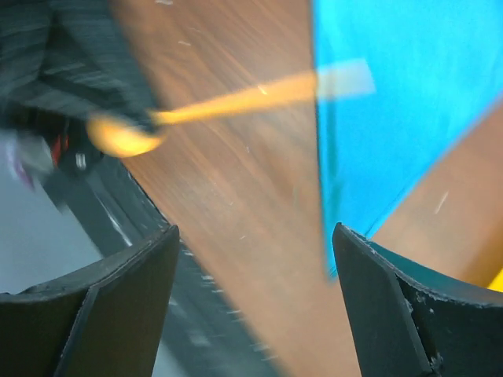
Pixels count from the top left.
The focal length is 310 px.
**fingertips—the orange spoon at (348, 78) distance? No need to be exact. Tell me briefly.**
The fingertips are 33 centimeters from the orange spoon at (348, 78).

